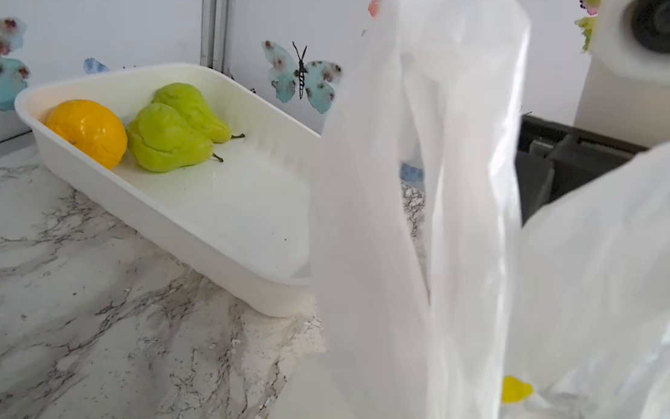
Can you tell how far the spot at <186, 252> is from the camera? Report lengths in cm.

44.7 cm

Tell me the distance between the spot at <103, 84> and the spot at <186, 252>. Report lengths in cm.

23.1 cm

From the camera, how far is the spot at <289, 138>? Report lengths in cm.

62.4 cm

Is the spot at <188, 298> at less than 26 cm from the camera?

No

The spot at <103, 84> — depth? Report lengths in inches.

21.9 in

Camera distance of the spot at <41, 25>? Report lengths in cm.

56.7 cm

